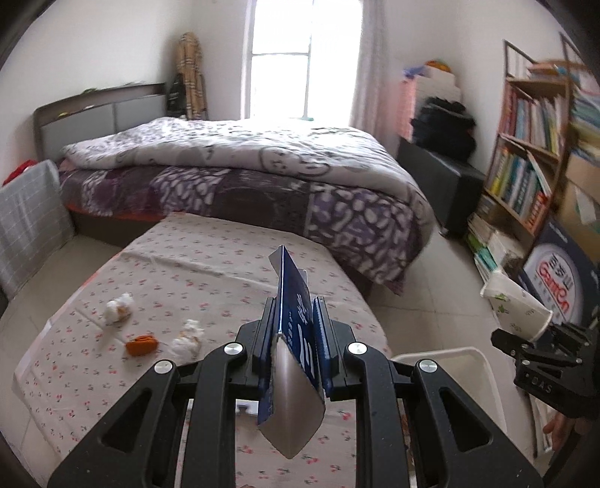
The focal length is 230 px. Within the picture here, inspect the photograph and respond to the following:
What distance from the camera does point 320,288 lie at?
0.416 m

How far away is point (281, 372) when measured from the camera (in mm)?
73

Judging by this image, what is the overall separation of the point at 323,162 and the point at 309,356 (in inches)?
23.58

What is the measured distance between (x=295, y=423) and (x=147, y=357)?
0.318m

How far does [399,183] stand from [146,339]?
2.175 ft

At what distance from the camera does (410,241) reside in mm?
569

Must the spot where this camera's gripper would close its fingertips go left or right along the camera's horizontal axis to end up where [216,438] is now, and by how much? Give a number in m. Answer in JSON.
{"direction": "left", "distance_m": 0.019}

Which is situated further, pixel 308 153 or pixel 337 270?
pixel 308 153

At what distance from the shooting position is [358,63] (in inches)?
65.77

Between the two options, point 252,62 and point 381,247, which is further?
point 252,62

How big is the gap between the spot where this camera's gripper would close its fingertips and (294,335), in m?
0.042

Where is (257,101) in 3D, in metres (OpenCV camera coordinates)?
(-0.443, -1.706, 2.276)

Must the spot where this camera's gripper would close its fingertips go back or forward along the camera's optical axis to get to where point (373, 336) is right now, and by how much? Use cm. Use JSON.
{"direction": "forward", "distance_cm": 20.5}

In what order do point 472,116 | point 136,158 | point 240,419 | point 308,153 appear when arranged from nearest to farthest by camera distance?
point 240,419 < point 308,153 < point 136,158 < point 472,116

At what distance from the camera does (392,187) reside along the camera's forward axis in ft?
1.858

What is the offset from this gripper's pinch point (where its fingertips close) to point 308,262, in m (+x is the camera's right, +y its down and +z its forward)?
(0.026, -0.006, 0.341)

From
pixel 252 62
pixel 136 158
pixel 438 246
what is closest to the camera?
pixel 136 158

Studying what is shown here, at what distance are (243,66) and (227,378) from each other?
2.889 metres

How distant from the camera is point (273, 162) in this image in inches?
24.42

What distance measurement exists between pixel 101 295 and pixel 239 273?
0.309m

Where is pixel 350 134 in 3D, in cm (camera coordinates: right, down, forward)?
(36.4, -75.3, 136.0)

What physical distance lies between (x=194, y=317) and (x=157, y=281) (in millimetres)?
125

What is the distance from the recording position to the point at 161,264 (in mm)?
428

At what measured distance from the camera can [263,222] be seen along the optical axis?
0.582m

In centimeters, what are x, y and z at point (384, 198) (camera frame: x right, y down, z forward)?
(23.1, -13.2, 56.1)

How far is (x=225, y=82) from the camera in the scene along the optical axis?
6.863 ft
